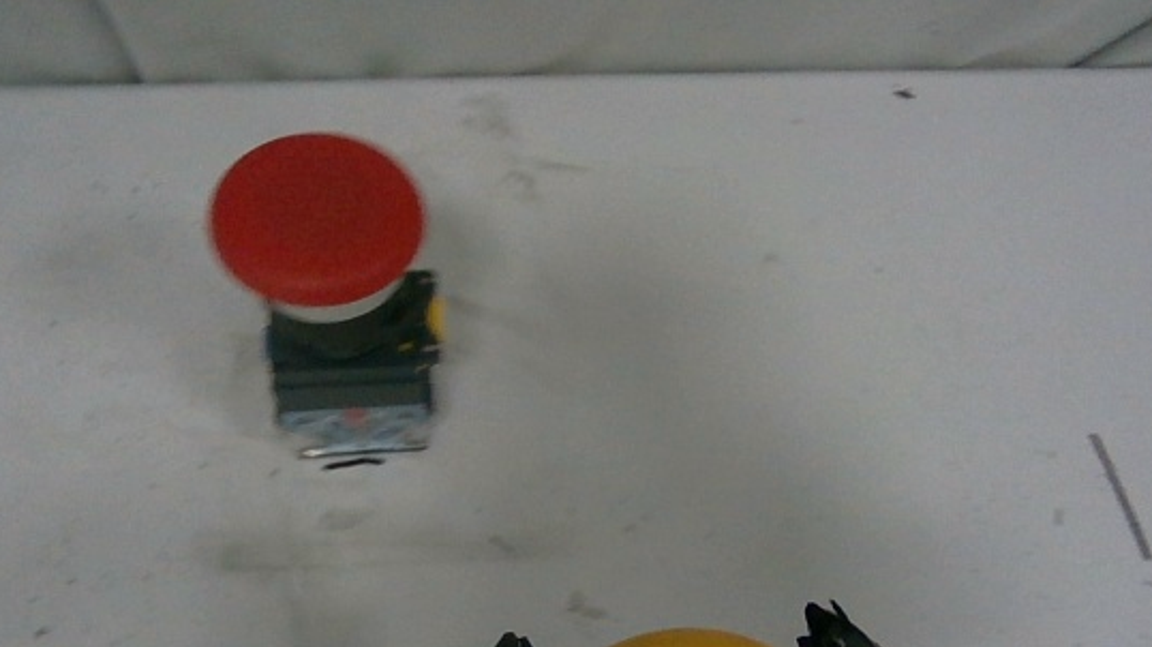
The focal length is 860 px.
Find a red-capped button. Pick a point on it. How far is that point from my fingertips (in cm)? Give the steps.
Where the fingertips would meet: pixel (635, 645), depth ~ 10.0 cm
Red-capped button: pixel (317, 219), depth ~ 15.5 cm
Ahead = object depth - fingertip depth = 15.5 - 10.0 = 5.5 cm
Right of the fingertips ~ -5.3 cm
Down from the fingertips ~ -6.5 cm
Total distance = sqrt(ahead**2 + right**2 + down**2) = sqrt(5.5**2 + (-5.3)**2 + (-6.5)**2) = 10.0 cm
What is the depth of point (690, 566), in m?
0.21
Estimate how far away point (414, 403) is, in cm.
19.4
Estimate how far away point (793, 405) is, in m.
0.23
